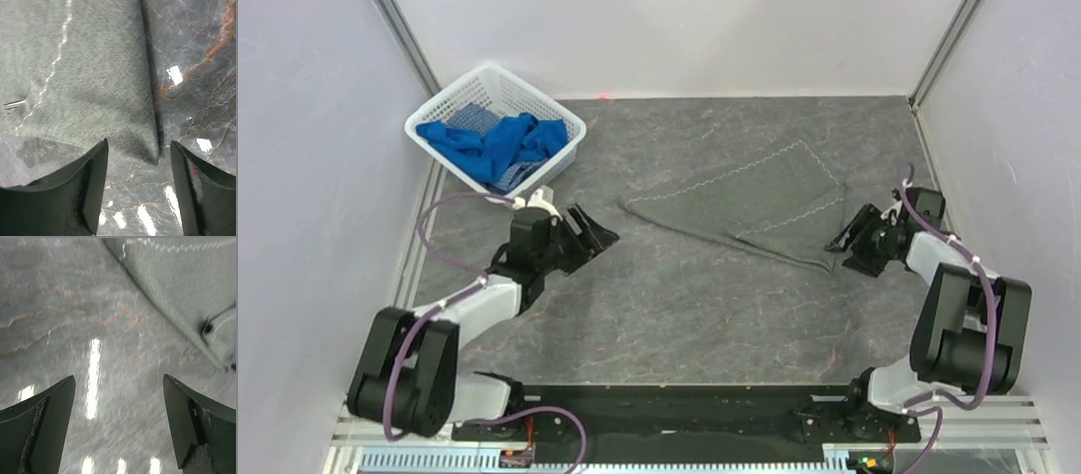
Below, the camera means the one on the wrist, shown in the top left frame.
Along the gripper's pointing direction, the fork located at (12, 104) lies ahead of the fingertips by 10.5 cm.
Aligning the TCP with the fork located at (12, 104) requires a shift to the left.
